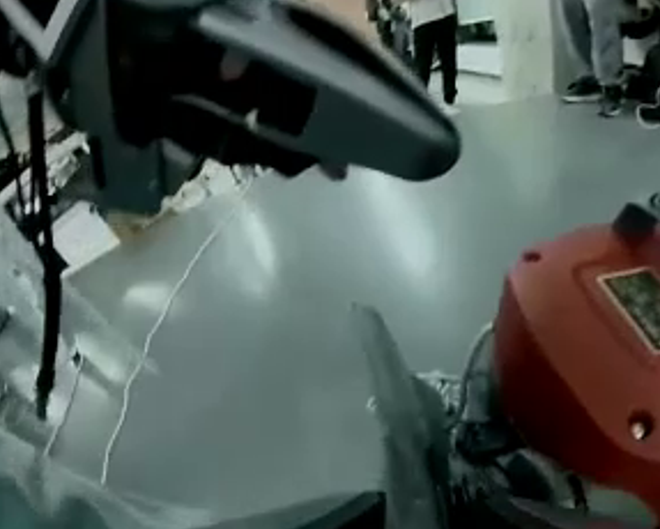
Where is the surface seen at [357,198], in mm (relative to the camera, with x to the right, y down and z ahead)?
(105, -263, 1408)

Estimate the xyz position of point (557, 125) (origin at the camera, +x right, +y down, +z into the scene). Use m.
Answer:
(1.138, -0.791, 1.536)

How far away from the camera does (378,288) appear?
89.4 cm

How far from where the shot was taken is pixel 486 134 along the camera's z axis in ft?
5.471

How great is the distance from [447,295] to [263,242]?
2.587 feet

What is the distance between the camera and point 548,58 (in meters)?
2.247

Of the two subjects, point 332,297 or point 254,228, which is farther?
point 254,228

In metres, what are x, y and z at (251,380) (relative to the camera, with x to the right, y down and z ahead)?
(-0.184, 0.255, 0.775)

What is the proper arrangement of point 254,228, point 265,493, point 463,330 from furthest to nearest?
point 254,228 → point 463,330 → point 265,493

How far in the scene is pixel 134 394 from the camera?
0.916 metres

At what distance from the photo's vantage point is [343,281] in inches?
37.96

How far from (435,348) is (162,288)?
3.707 feet

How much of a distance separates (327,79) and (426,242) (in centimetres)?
89.6

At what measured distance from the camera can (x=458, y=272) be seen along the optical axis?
843 millimetres

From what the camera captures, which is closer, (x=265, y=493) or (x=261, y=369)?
(x=265, y=493)

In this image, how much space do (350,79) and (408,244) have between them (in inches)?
35.13

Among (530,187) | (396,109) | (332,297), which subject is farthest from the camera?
(530,187)

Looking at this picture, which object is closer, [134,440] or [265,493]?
[265,493]

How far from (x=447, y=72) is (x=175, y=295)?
3232mm

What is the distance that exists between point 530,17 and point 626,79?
1094mm

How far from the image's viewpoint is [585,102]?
1741 millimetres

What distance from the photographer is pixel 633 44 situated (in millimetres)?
1700

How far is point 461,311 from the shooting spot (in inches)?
28.81
